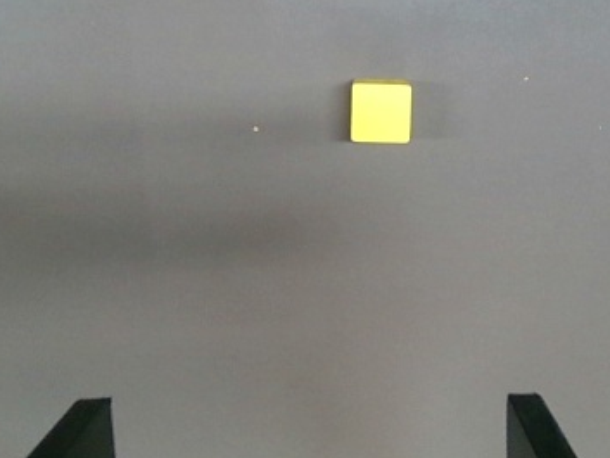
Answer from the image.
range to the surface at (7, 251): 679 mm.
range to the surface at (123, 104): 621 mm.
line length the surface at (95, 180) to the surface at (415, 370): 362 mm.
additional distance the surface at (292, 348) beyond the surface at (515, 76): 105 mm.
estimated depth of the surface at (431, 403): 686 mm.
distance the surface at (292, 348) to the surface at (431, 403): 151 mm.
viewer distance to the surface at (95, 180): 647 mm.
the surface at (415, 370) camera distance: 676 mm.
